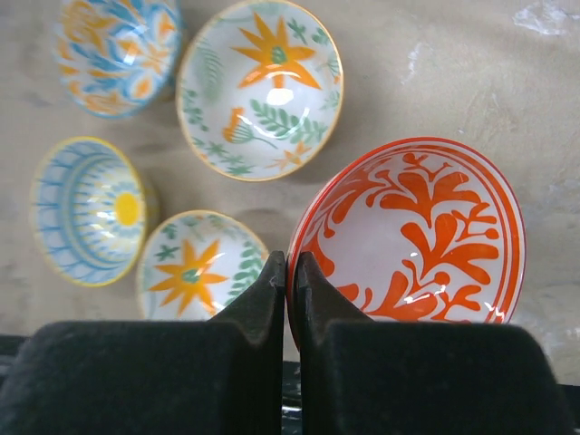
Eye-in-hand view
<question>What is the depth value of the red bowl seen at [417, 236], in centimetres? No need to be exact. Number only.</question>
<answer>17</answer>
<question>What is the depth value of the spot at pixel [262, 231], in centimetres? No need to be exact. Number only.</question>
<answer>30</answer>
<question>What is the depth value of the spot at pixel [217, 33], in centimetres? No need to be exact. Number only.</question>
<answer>25</answer>
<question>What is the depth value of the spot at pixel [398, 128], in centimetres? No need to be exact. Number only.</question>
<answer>26</answer>
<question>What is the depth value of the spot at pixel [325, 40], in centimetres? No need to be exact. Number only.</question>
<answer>22</answer>
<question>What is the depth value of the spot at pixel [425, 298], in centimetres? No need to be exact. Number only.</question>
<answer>17</answer>
